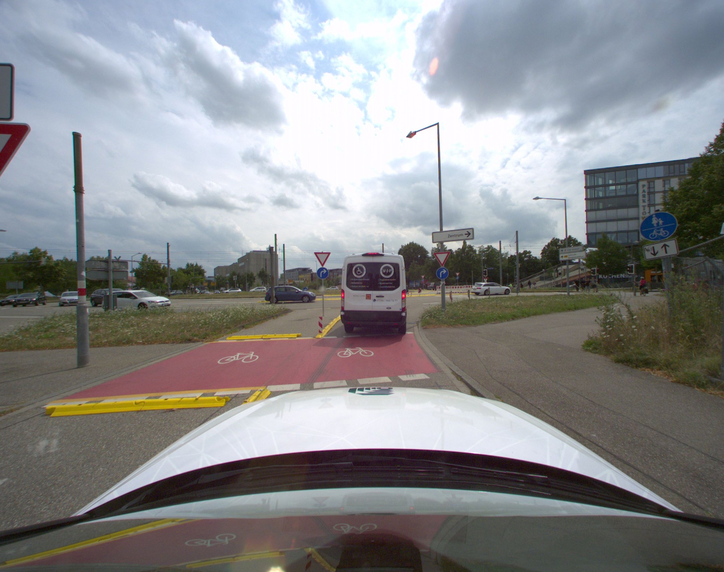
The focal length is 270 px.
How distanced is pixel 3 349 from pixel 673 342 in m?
14.7

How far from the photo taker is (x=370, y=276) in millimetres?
7907

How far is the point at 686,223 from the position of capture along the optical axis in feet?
74.7

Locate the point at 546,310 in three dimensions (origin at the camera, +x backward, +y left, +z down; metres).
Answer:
(-13.21, -8.76, 1.26)

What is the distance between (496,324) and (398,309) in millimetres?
4538

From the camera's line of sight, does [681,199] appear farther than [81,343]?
Yes

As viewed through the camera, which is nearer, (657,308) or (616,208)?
(657,308)

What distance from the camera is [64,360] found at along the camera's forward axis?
5.91 metres

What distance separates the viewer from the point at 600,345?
17.5ft

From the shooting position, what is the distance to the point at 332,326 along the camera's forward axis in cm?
1021

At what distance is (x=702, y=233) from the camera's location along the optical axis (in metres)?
23.8

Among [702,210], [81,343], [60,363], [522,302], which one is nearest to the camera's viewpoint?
[60,363]

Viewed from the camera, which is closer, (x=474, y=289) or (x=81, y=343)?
(x=81, y=343)

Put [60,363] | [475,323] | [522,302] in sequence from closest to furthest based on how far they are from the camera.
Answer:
[60,363] < [475,323] < [522,302]

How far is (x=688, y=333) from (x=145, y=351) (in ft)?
34.6

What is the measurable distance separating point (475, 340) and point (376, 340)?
266 cm

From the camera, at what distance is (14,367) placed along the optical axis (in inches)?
217

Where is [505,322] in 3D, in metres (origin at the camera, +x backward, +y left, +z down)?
(-10.65, -5.46, 1.47)

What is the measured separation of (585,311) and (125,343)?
1820cm

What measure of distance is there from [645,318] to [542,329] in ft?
11.1

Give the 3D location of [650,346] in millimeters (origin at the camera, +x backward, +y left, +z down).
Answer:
(-4599, -4806, 1040)

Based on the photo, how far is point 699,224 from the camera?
70.6 feet

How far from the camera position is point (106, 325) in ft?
34.5
